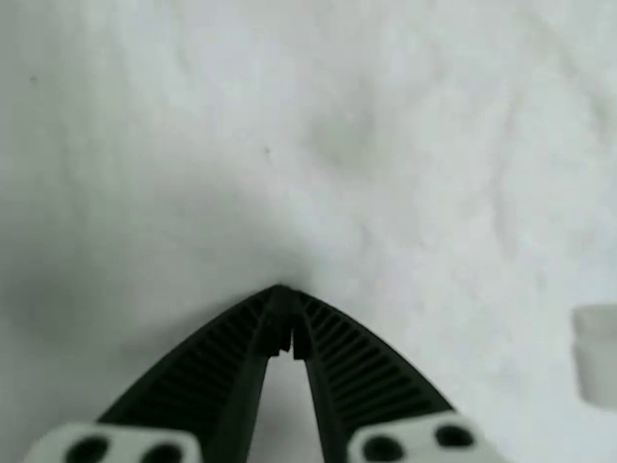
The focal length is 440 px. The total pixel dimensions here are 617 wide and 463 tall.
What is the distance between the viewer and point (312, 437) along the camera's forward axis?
13.1 centimetres

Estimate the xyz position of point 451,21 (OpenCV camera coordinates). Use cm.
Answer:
(3.0, -4.4, 9.3)

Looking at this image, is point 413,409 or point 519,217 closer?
point 413,409

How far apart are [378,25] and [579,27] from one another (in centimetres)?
4.1

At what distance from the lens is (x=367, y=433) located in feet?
0.246

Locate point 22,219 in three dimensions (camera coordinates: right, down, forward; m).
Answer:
(-0.071, -0.003, 0.111)

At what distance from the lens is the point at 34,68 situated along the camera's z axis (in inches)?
3.89

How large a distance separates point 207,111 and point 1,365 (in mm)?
95

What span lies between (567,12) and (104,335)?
13.4 centimetres

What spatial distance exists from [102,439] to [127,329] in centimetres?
5.0

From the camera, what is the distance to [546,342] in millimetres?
116

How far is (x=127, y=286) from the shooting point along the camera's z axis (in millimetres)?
116

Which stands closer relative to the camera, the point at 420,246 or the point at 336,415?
the point at 336,415

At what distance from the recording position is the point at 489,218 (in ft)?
0.350

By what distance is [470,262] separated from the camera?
110 millimetres

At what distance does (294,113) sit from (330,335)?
0.052 metres

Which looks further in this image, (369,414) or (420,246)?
(420,246)

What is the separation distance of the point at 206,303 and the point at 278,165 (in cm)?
4.2

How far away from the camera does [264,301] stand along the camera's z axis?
114 mm

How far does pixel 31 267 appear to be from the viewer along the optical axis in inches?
4.53

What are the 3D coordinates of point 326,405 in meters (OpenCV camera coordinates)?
(0.004, 0.034, 0.087)
